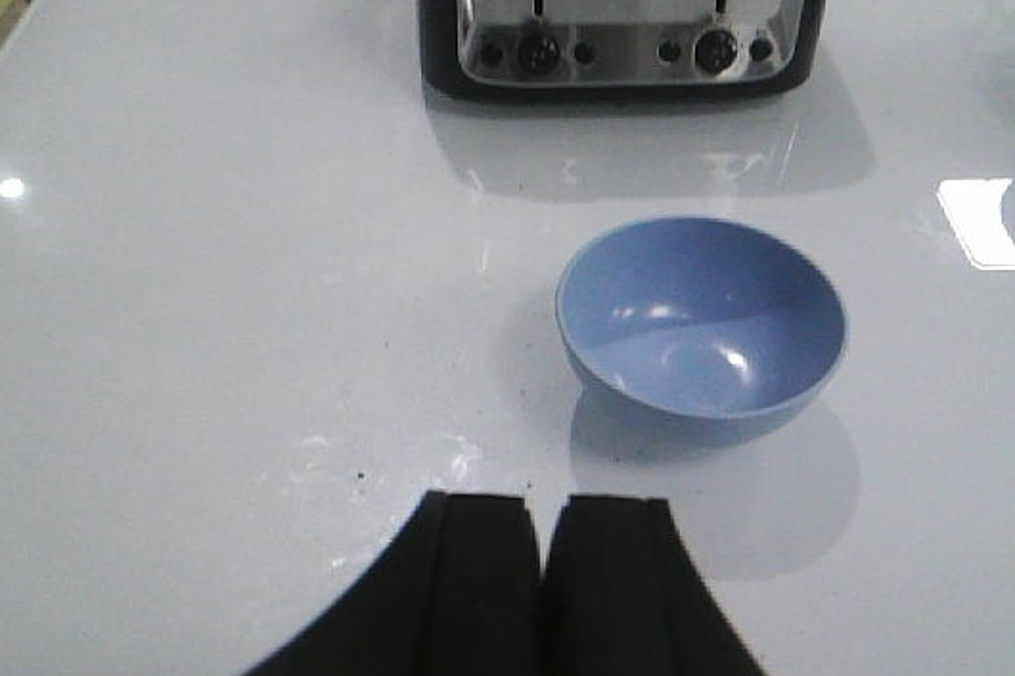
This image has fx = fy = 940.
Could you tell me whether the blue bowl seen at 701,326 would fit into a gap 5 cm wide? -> No
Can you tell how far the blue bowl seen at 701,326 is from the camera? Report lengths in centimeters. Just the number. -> 49.6
